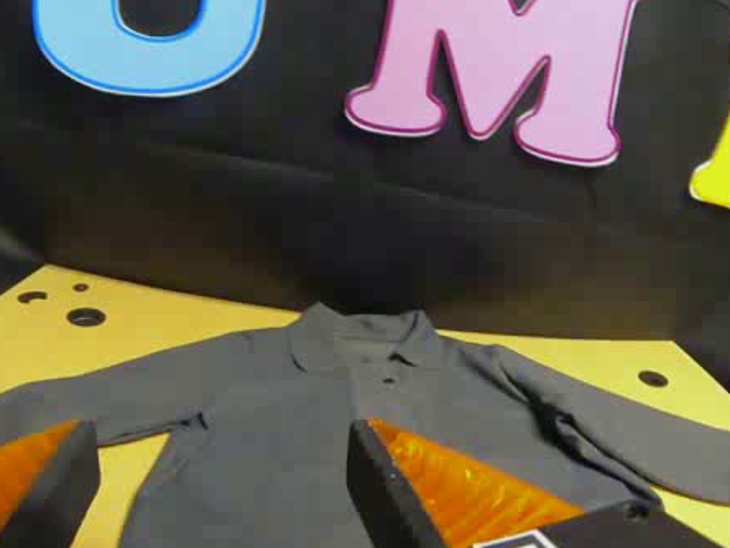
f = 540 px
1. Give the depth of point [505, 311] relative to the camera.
78.7 centimetres.
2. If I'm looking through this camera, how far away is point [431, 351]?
69.6 centimetres.
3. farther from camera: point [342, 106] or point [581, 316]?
Point [581, 316].
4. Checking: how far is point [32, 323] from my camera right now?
57.1 centimetres.
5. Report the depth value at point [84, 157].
59.5 centimetres.
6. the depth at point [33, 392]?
41.3 centimetres.
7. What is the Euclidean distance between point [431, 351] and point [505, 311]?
16.2 centimetres.
